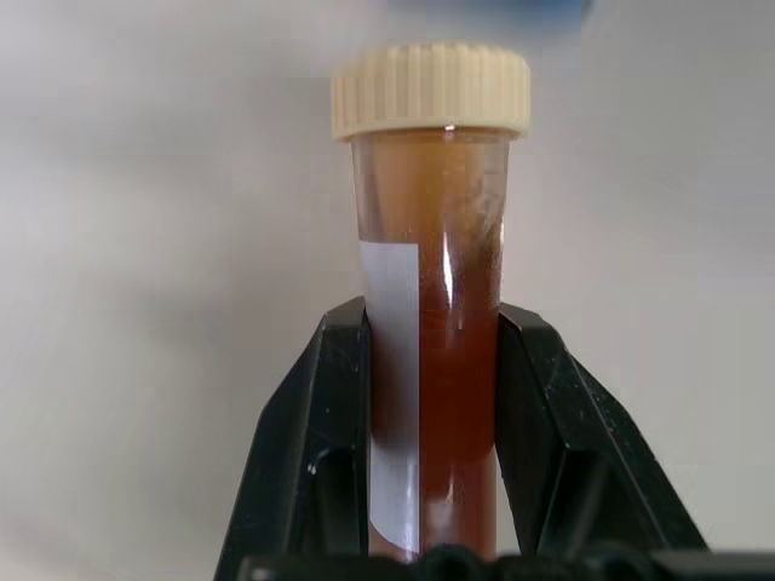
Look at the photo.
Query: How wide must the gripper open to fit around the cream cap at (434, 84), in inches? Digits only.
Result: 0.4
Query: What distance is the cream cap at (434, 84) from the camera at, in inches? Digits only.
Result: 2.6
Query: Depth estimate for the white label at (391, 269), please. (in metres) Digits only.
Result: 0.076
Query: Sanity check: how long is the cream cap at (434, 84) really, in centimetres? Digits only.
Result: 3.0
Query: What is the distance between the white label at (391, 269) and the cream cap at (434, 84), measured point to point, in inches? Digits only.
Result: 1.1
